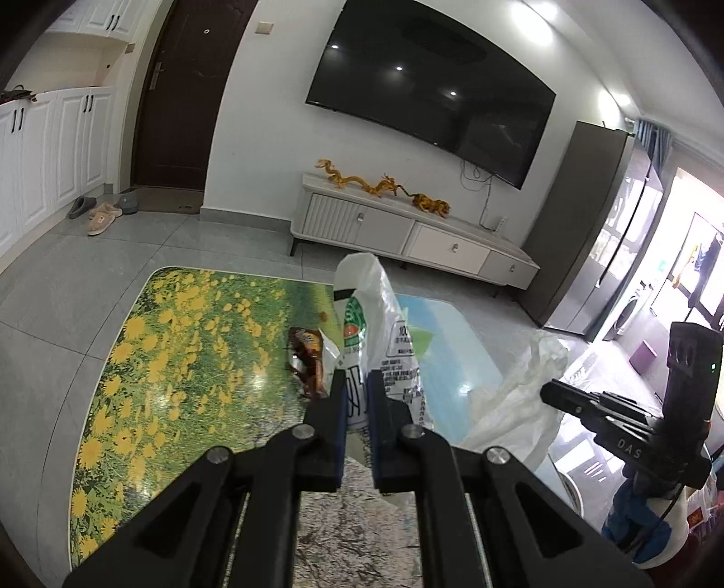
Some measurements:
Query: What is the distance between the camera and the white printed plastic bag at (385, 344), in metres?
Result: 0.130 metres.
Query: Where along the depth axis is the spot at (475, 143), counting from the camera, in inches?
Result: 57.3 inches.
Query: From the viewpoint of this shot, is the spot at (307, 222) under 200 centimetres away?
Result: Yep.
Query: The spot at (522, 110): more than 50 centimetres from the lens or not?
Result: Yep.
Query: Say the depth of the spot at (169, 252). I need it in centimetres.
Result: 117.1 centimetres.
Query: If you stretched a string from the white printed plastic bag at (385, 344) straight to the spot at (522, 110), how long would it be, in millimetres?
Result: 2102 millimetres.
